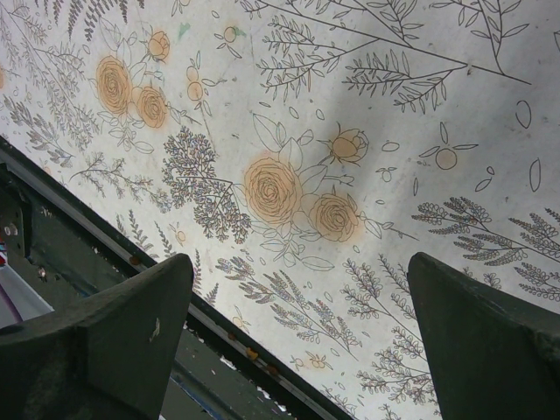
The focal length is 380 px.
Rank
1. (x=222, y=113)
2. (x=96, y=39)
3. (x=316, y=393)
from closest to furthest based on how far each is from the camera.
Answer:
(x=222, y=113), (x=316, y=393), (x=96, y=39)

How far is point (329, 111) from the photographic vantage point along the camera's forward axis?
0.613ft

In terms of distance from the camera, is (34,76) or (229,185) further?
(34,76)

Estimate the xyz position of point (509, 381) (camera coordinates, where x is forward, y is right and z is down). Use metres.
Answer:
(0.073, 0.047, 0.035)

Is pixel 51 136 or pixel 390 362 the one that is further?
pixel 51 136

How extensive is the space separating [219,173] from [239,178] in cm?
1.6

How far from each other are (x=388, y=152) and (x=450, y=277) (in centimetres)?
8.3

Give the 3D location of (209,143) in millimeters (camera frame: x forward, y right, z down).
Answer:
(237, -43, -41)

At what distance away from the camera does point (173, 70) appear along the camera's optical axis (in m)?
0.24

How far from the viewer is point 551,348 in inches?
2.39

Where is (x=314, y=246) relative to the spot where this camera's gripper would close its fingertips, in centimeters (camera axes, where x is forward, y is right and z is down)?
(6.4, 1.2, 0.0)

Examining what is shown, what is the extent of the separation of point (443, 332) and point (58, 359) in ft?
0.32

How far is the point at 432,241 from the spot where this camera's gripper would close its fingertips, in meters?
0.07

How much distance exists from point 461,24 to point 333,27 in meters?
0.06

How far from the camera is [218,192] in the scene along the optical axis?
244 mm

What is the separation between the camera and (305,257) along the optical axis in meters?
0.22

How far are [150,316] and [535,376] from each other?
9.5 cm

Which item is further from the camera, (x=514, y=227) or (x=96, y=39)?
(x=96, y=39)

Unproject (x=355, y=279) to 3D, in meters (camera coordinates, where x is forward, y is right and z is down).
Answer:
(0.204, 0.041, 0.038)

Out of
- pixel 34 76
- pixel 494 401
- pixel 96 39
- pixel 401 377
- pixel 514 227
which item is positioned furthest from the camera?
pixel 34 76

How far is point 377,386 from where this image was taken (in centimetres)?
21.4

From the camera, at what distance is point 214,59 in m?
0.22

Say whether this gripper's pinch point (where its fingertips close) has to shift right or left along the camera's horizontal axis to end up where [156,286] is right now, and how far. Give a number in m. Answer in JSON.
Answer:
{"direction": "left", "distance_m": 0.045}

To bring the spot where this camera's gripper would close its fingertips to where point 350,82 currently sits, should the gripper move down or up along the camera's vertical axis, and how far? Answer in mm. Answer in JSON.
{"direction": "up", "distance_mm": 80}

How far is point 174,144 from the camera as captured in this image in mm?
255

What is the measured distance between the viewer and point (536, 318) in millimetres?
78

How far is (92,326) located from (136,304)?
0.02 m
